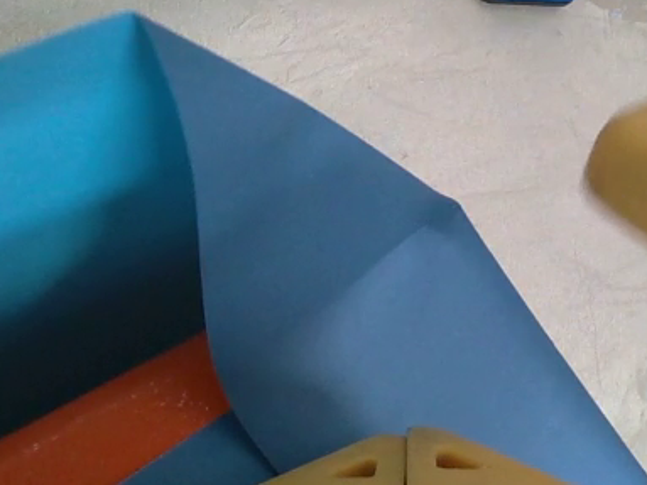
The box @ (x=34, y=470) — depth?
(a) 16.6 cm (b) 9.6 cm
(b) 9.6 cm
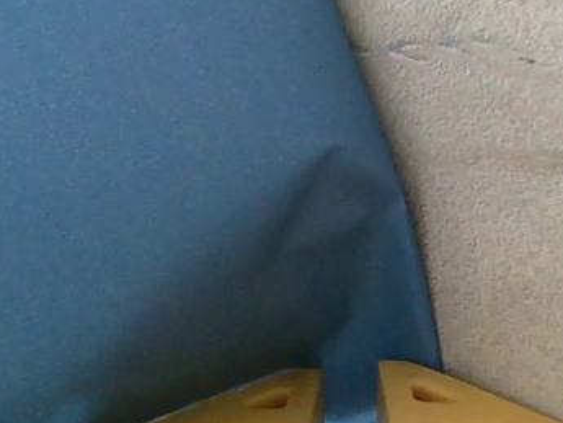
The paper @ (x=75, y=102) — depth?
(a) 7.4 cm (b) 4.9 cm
(a) 7.4 cm
